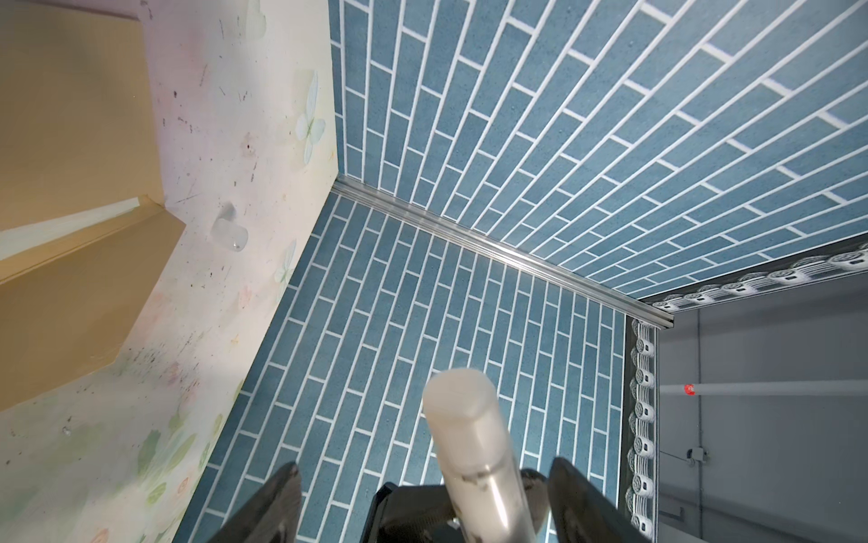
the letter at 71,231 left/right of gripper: left
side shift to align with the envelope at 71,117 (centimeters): 18.1 left
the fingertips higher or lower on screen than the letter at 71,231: lower
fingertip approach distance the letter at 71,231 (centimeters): 11.5
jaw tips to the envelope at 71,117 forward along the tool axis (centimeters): 12.2
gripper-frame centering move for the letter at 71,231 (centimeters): 20.2 left and 4.1 up
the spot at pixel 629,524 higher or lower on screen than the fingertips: lower
